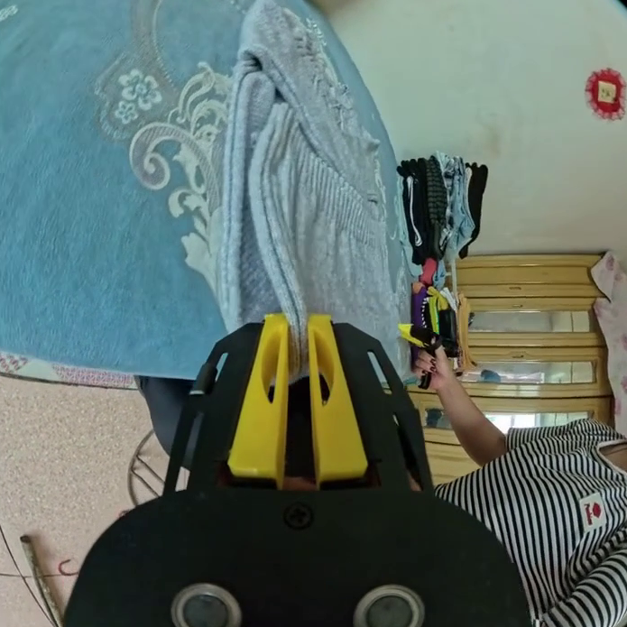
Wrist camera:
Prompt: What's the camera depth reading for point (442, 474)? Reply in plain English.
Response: 1826 mm from the camera.

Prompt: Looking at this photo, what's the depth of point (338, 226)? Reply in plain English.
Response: 463 mm or so.

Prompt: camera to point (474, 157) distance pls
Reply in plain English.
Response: It's about 1123 mm away.

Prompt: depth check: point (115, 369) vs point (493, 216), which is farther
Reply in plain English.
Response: Point (493, 216) is the farther one.

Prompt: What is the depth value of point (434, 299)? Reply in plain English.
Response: The camera is 1349 mm from point (434, 299).

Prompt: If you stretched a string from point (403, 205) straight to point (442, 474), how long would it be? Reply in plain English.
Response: 2196 mm

